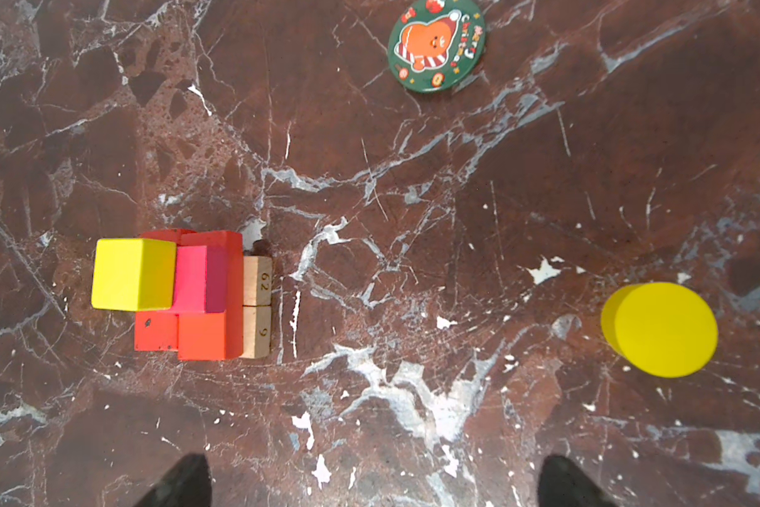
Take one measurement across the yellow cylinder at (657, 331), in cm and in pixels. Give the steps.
Physical span ≈ 3.1 cm
Edge pixels: (632, 364), (689, 290)
Span in the image = √((689 − 632)² + (364 − 290)²) = 93 px
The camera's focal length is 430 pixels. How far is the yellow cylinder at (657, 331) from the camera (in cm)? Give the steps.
Distance = focal length × physical span ÷ span in the image = 430 × 3.1 ÷ 93 = 14.3 cm
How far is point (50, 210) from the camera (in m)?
0.31
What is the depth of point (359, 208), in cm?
22.3
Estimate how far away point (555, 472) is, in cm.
8.7
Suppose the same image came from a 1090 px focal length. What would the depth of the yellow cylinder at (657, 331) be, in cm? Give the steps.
Distance = focal length × physical span ÷ span in the image = 1090 × 3.1 ÷ 93 = 36.3 cm
